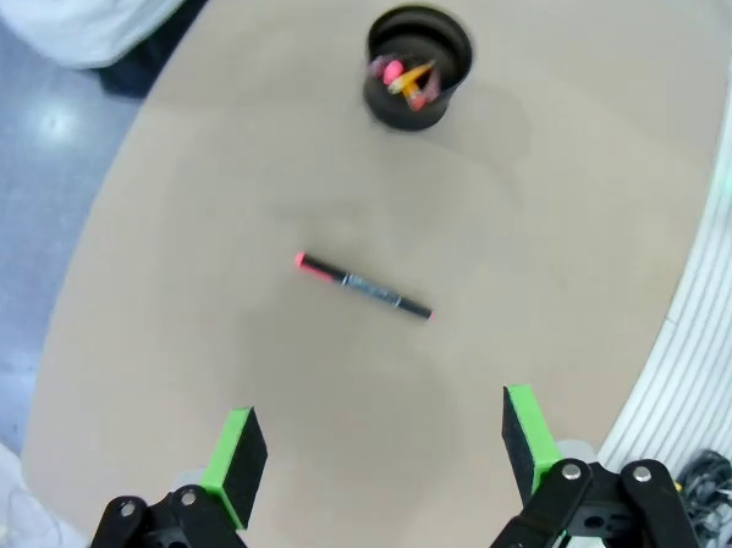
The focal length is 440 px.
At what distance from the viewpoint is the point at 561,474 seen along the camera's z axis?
3.72 inches

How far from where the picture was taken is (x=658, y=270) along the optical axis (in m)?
0.41

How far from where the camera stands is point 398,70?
0.946 feet

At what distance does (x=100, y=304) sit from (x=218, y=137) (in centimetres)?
21.0

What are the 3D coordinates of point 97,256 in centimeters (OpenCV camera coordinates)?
(-27.9, -1.9, 40.2)

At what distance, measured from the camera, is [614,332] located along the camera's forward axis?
16.31 inches

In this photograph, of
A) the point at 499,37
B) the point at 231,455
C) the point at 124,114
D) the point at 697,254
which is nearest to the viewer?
the point at 231,455

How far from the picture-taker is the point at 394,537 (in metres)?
0.42

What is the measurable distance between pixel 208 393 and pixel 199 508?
1.120 ft

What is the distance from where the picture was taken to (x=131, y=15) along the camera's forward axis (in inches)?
17.09

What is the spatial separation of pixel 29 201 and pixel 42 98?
41.5 cm

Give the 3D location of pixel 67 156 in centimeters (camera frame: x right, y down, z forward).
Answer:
(-108.9, -43.3, 132.3)

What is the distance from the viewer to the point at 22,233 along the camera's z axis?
4.378 ft

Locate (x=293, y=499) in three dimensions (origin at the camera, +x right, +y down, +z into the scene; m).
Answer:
(-0.076, 0.233, 0.414)

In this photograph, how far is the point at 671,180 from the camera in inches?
16.16

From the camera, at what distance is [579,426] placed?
417 millimetres

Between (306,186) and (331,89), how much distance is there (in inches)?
3.89

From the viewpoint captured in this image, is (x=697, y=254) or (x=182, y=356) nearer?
(x=182, y=356)

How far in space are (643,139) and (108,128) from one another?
1561 mm

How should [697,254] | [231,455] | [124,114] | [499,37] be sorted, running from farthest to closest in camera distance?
[124,114]
[697,254]
[499,37]
[231,455]

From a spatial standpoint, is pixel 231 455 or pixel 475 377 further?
pixel 475 377

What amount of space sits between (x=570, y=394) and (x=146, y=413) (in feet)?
1.45
